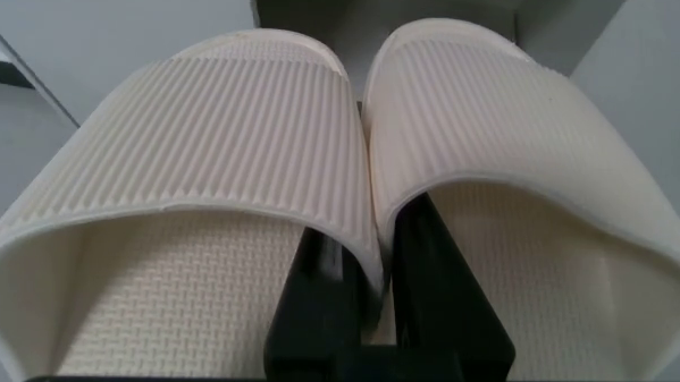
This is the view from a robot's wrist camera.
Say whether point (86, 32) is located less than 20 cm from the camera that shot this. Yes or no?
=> No
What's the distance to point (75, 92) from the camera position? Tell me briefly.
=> 42.8 cm.
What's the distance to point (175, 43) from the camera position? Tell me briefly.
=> 34.2 cm from the camera.
